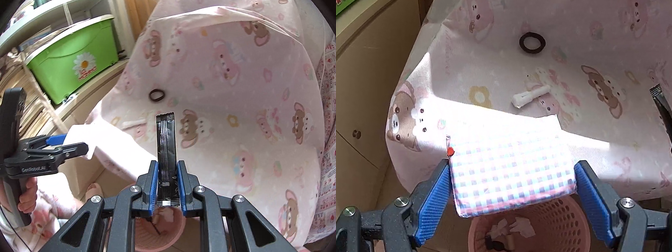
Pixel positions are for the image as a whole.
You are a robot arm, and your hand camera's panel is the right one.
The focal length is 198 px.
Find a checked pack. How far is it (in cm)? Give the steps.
Position in the image: (511, 169)
Edges: (505, 125), (518, 208)
Apparent size = sqrt((518 - 505)^2 + (208 - 125)^2) = 84 px
True size ≈ 4.9 cm
Depth = focal length * true size / apparent size = 198 * 4.9 / 84 = 11.6 cm
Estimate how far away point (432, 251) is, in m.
0.422
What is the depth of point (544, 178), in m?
0.107
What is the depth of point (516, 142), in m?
0.114
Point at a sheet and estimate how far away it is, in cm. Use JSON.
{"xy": [579, 8], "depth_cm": 26.0}
